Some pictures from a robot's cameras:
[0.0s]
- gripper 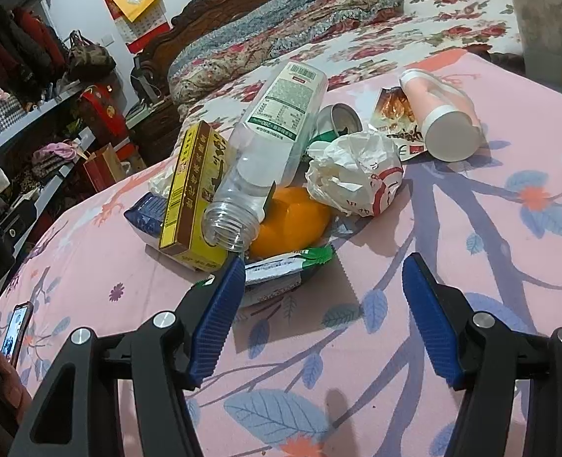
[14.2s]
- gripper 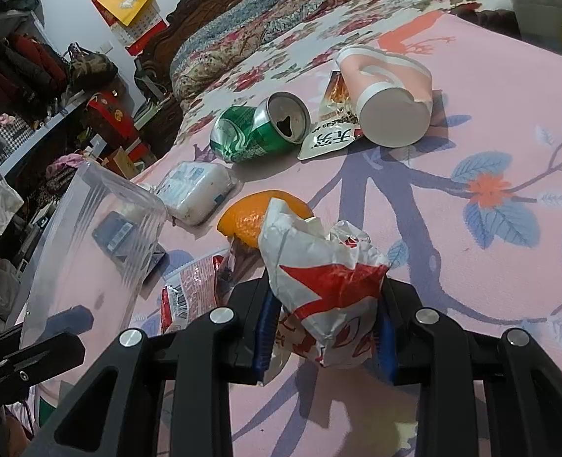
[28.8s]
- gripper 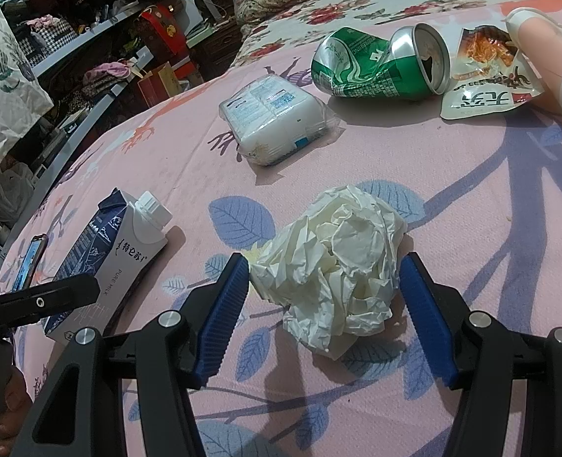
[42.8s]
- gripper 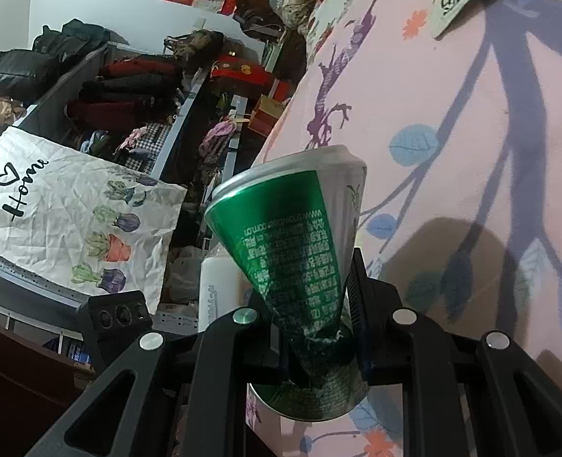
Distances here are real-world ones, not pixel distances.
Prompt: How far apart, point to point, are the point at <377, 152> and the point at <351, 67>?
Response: around 15.0 centimeters

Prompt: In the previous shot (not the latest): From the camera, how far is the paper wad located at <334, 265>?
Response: around 11.0 centimeters

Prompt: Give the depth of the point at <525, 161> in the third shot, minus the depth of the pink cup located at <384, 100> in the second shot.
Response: -5.7 centimeters

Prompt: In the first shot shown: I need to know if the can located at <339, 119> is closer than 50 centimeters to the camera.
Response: yes

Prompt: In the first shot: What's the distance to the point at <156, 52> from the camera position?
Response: around 191.5 centimeters

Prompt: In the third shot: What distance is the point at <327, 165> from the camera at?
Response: around 19.9 centimeters

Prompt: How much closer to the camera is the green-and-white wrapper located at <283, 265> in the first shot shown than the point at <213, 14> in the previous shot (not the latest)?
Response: 160.1 centimeters

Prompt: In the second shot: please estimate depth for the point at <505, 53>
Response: around 20.3 centimeters

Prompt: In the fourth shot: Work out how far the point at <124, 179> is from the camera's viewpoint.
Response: around 120.0 centimeters

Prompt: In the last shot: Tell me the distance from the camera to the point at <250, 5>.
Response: around 183.9 centimeters

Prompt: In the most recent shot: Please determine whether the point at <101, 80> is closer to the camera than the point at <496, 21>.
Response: no

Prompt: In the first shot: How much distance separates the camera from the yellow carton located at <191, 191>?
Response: around 22.4 centimeters

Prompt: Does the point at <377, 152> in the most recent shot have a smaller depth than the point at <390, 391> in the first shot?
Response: no

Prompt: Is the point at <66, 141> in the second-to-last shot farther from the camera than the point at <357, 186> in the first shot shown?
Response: yes

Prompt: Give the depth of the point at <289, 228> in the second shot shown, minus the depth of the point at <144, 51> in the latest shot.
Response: -208.4 centimeters

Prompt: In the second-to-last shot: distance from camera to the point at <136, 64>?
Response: around 155.4 centimeters

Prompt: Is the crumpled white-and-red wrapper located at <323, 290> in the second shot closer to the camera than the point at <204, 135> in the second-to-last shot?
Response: yes

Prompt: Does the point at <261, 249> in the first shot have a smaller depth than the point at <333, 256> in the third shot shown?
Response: no

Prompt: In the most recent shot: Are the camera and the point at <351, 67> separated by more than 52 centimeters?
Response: no

